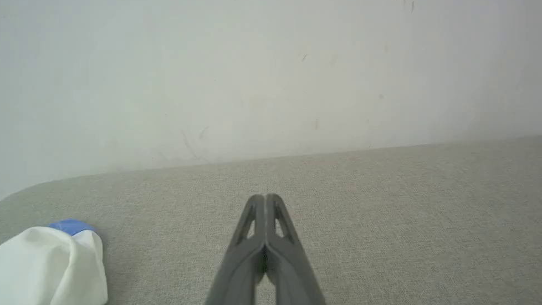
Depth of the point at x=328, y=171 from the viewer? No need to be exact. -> approximately 387 millimeters
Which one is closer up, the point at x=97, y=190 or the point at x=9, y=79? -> the point at x=97, y=190
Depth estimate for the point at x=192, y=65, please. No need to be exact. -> approximately 483 millimeters
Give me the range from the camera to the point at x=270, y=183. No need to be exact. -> approximately 367 millimeters
